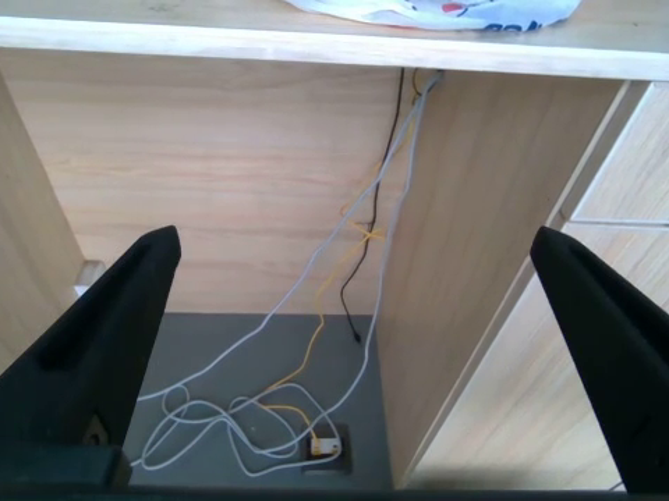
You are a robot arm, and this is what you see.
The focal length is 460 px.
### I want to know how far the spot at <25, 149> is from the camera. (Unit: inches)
Estimated at 33 inches.

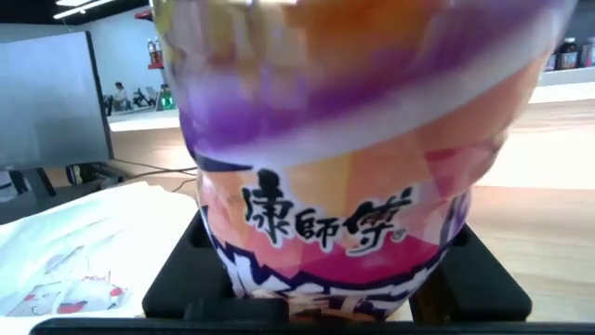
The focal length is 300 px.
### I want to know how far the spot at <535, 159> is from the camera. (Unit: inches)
Estimated at 17 inches.

